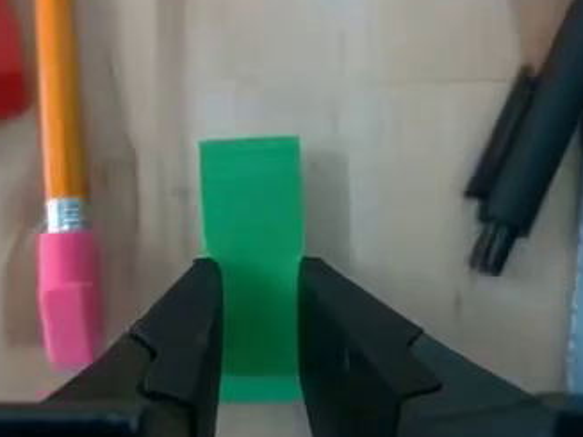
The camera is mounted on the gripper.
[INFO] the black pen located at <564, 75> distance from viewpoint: 120 mm
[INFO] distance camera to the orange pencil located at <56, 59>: 110 mm
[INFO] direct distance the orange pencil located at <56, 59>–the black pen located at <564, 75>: 101 mm
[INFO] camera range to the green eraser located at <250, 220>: 103 mm
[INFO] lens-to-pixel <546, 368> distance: 120 mm
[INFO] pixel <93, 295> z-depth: 106 mm
